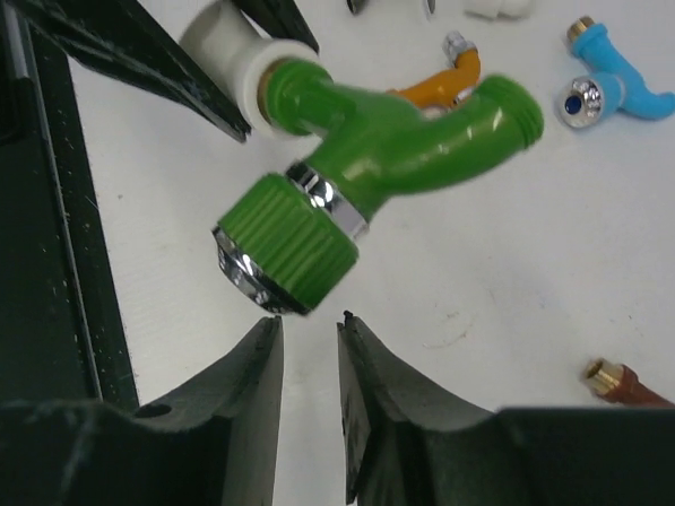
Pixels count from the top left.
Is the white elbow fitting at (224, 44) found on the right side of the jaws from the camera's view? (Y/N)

N

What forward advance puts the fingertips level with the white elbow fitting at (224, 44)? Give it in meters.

0.10 m

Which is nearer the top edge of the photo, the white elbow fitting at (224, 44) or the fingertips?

the white elbow fitting at (224, 44)

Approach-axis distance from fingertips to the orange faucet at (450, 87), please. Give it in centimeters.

26 cm

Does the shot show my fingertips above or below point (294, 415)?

above

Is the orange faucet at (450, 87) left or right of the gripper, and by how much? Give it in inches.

4 in to the right

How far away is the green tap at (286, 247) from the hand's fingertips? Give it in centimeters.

4 cm

